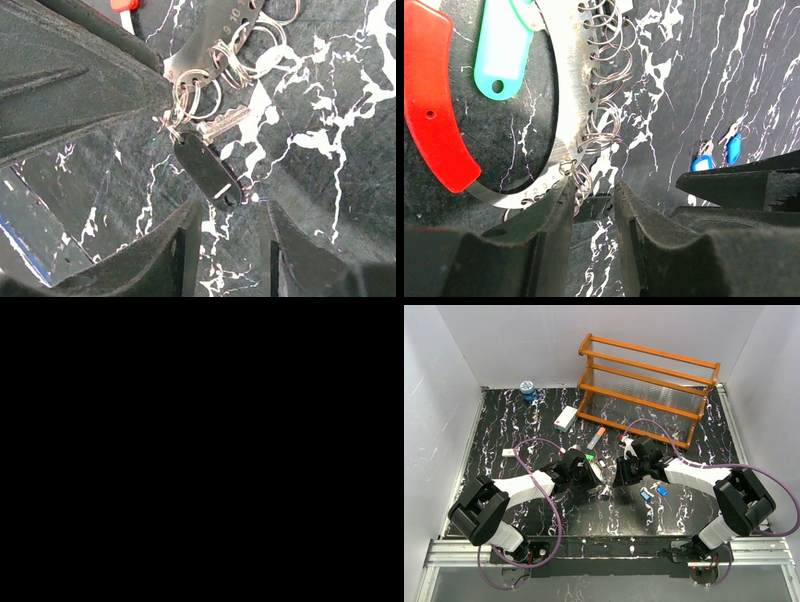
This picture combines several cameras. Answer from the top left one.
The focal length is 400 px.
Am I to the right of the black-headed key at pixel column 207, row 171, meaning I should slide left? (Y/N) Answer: Y
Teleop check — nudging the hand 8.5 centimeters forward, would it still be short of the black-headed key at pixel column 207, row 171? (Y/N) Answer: N
